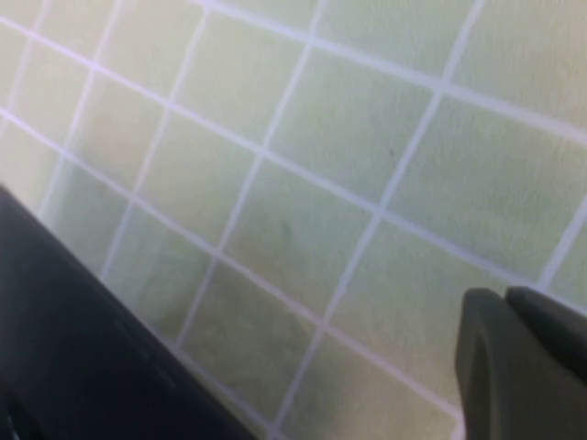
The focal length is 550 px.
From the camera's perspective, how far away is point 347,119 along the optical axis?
17.1 cm

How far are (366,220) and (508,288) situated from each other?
0.145ft

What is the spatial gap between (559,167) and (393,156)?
44mm

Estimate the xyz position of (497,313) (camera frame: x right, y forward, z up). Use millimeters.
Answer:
(37, 100, -15)

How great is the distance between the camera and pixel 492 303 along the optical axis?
0.105 meters

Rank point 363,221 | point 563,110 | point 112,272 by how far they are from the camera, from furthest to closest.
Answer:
point 112,272 > point 363,221 > point 563,110

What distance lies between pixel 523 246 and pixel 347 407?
0.070 m

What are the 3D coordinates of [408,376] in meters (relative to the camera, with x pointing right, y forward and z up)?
(0.033, 0.159, -0.041)

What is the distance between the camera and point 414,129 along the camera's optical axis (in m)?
0.160

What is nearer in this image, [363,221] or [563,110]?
[563,110]

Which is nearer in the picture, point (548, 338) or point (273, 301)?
point (548, 338)

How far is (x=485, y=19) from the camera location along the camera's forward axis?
6.05 inches

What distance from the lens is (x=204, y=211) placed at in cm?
19.9

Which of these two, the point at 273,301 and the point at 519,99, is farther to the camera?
the point at 273,301

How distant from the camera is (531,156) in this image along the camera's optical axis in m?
0.146

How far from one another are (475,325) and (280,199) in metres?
0.095

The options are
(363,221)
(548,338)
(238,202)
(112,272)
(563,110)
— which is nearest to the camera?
(548,338)

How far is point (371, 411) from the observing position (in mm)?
164

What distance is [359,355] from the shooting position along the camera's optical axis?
16.7cm

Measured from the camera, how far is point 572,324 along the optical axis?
0.312ft

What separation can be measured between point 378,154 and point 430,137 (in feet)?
0.052

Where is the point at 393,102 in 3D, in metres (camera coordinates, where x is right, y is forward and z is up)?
(0.030, 0.163, 0.038)

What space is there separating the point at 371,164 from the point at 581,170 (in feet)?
0.181
